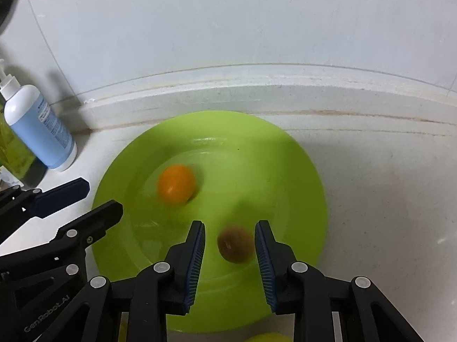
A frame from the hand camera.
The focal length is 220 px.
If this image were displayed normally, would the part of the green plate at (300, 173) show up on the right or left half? right
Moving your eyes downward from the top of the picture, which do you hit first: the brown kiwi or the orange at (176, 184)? the orange
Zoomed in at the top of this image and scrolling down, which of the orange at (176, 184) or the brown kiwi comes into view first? the orange
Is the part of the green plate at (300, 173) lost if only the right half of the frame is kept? no
